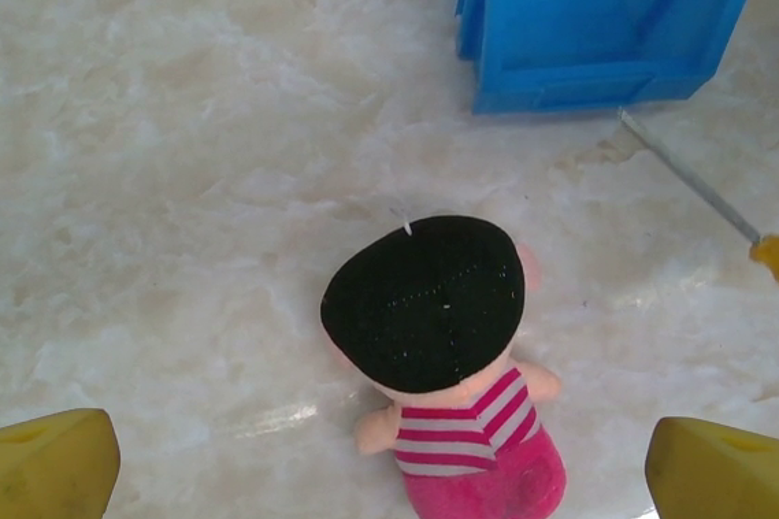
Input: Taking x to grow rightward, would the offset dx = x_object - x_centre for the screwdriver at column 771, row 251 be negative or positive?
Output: positive
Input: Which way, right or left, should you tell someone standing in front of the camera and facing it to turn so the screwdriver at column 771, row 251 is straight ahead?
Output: left
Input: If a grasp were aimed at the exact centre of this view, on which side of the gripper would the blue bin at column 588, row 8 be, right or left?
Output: right
